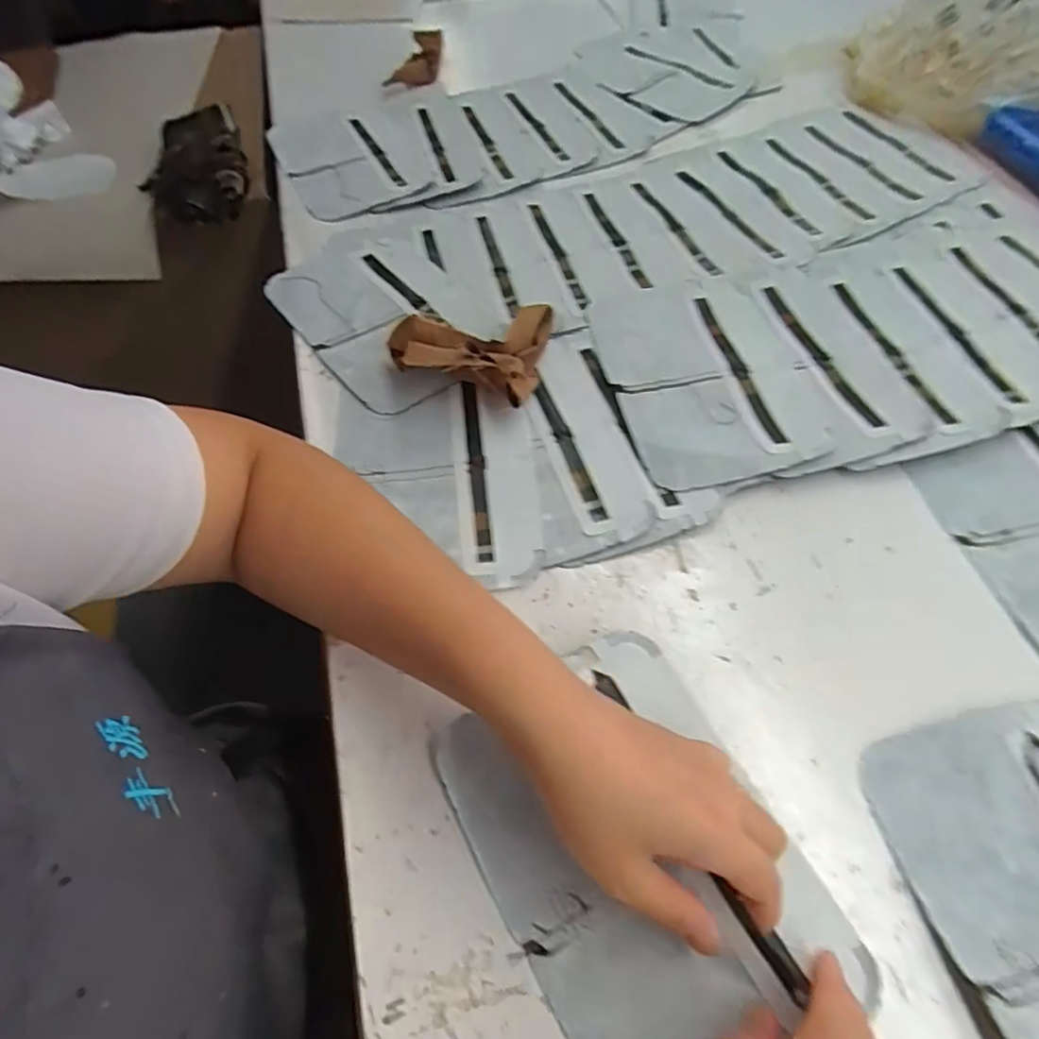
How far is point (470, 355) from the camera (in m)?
0.44
